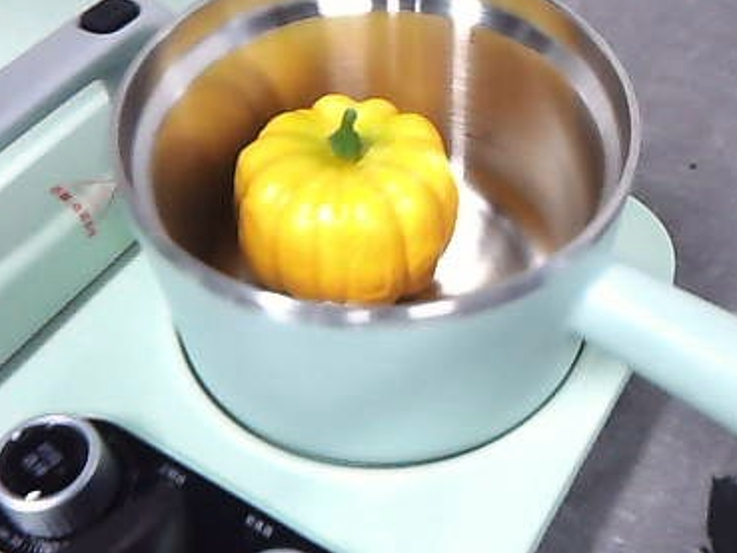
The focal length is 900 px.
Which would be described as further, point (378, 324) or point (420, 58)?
point (420, 58)

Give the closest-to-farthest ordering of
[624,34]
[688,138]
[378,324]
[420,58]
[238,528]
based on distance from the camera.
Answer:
[378,324] → [238,528] → [420,58] → [688,138] → [624,34]

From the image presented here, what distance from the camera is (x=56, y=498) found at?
270 millimetres

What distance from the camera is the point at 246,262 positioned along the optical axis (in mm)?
324

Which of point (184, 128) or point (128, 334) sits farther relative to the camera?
point (128, 334)

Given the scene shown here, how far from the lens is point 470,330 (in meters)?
0.235

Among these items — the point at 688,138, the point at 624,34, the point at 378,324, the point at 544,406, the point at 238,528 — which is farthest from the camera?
the point at 624,34

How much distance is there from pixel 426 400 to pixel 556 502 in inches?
2.54

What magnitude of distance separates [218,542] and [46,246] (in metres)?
0.120

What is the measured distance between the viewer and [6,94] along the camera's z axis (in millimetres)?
304

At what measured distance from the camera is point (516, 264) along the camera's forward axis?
334 mm

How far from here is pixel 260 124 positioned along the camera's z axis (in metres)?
0.332

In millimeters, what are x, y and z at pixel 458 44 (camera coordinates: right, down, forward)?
(32, -82, 320)

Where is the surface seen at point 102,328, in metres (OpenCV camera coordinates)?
(-0.095, 0.019, 0.334)

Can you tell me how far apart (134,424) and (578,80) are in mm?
186

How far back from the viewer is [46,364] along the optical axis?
12.78 inches

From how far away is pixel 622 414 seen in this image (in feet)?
1.194

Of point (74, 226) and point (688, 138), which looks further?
point (688, 138)

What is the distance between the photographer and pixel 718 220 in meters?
0.426

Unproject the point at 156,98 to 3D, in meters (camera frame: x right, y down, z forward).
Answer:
(-0.066, -0.056, 0.293)

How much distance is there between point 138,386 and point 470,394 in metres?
0.121

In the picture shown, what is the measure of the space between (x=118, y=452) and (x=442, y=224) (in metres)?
0.131

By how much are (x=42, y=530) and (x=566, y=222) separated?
0.193 m
